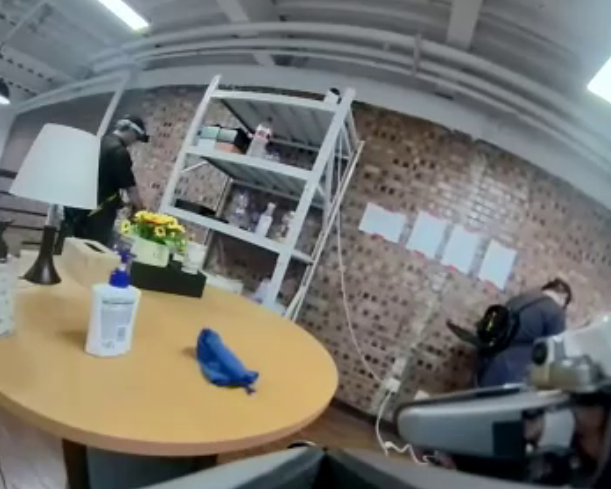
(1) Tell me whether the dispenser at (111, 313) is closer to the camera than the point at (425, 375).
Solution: yes
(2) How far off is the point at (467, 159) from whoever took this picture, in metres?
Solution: 1.822 m
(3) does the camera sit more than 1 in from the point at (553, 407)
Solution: yes
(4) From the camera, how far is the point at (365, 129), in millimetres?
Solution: 2052 mm
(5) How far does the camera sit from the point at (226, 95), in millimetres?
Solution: 1682 mm
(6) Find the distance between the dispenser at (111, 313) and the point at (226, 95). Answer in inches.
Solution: 68.3 in
